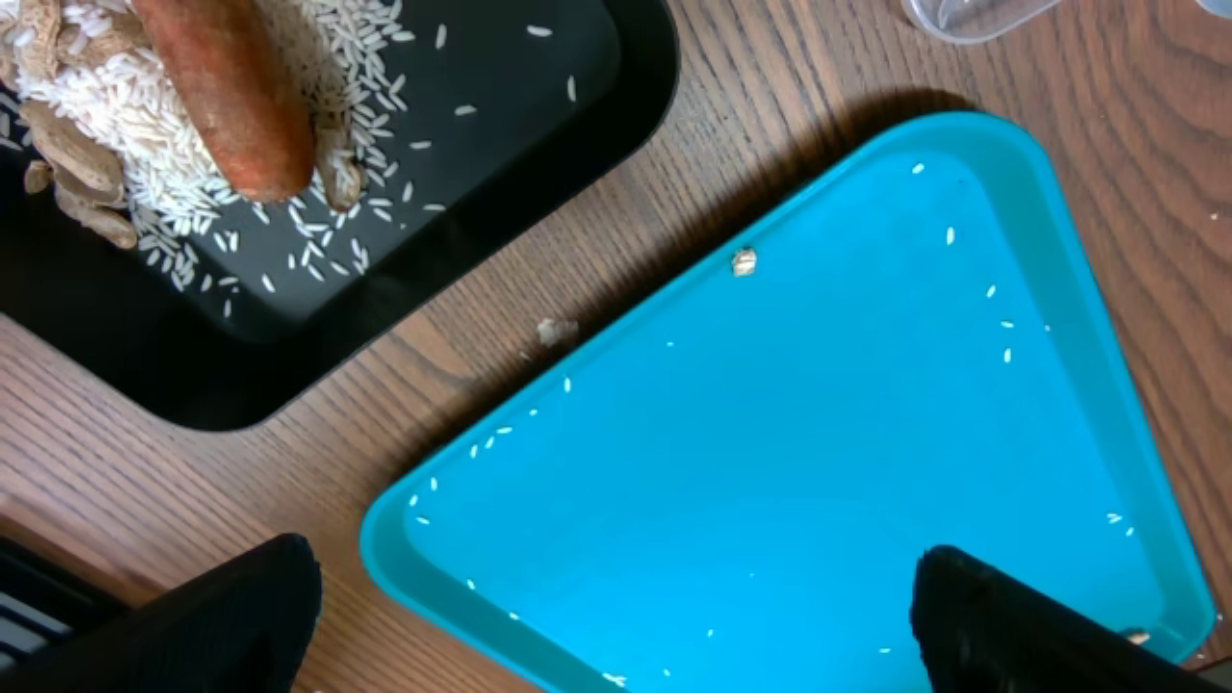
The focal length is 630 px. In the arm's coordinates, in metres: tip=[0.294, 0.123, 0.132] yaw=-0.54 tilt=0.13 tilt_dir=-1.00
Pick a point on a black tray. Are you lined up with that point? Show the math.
Black tray: at (206, 368)
Going straight down, the gripper lands at: (568, 245)
Error right in the picture: about -0.121 m
Error up in the picture: about -0.032 m
Picture right, in the arm's axes = (cos(yaw), sin(yaw)) = (cos(-0.54), sin(-0.54)) = (0.858, -0.514)
Picture up, in the arm's axes = (-sin(yaw), cos(yaw)) = (0.514, 0.858)
Move = error right * picture right + error up * picture up = -0.121 * (0.858, -0.514) + (-0.032) * (0.514, 0.858) = (-0.120, 0.035) m
Goal = tip + move = (0.294, 0.123) + (-0.120, 0.035) = (0.174, 0.158) m
Distance to move = sqrt((-0.120)^2 + 0.035^2) = 0.125 m
Lined up (within 0.02 m)? 0.125 >= 0.02, so no
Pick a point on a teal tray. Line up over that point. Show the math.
Teal tray: at (844, 410)
Going straight down, the gripper lands at: (568, 245)
Error right in the picture: about 0.114 m
Error up in the picture: about -0.075 m
Picture right, in the arm's axes = (cos(yaw), sin(yaw)) = (cos(-0.54), sin(-0.54)) = (0.858, -0.514)
Picture up, in the arm's axes = (-sin(yaw), cos(yaw)) = (0.514, 0.858)
Move = error right * picture right + error up * picture up = 0.114 * (0.858, -0.514) + (-0.075) * (0.514, 0.858) = (0.059, -0.123) m
Goal = tip + move = (0.294, 0.123) + (0.059, -0.123) = (0.353, 0.000) m
Distance to move = sqrt(0.059^2 + (-0.123)^2) = 0.136 m
Lined up to begin with (within 0.02 m)? 0.136 >= 0.02, so no
